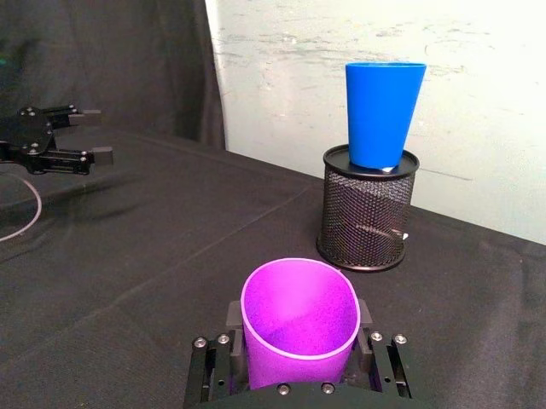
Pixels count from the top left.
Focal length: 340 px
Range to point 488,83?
55.0 cm.

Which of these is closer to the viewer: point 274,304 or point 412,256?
Point 274,304.

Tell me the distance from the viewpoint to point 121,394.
20.9 cm.

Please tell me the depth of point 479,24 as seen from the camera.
53.1 cm.

